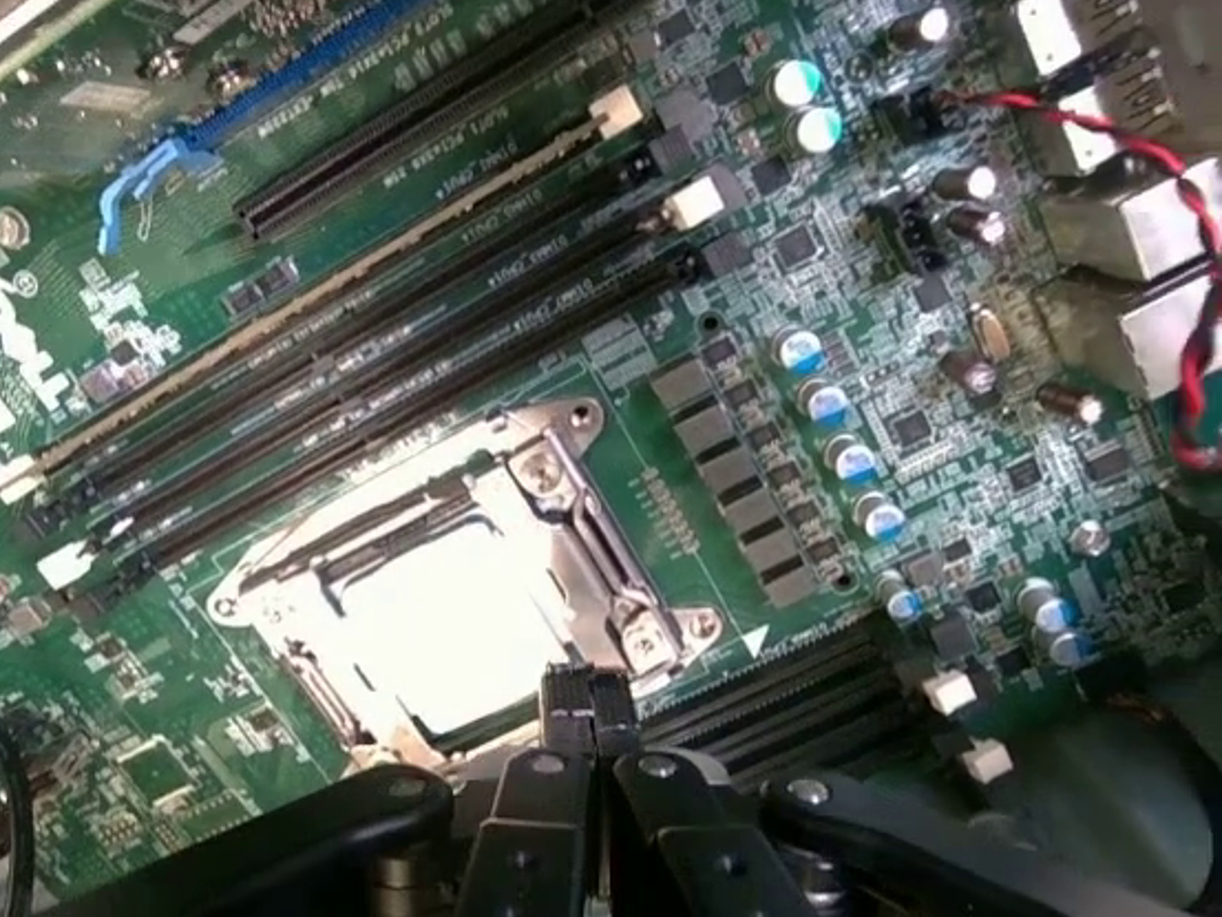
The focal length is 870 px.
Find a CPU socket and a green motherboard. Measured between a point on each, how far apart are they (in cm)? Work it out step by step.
CPU socket: at (418, 602), depth ≈ 18.9 cm
Green motherboard: at (20, 332), depth ≈ 18.4 cm
Gap across the image ≈ 10.3 cm
Depth gap = 18.9 - 18.4 = 0.5 cm
Distance = √(gap across the image² + depth gap²) = √(10.3² + 0.5²) = 10.3 cm
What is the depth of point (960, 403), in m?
0.177
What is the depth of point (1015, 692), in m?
0.197
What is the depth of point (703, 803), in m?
0.099
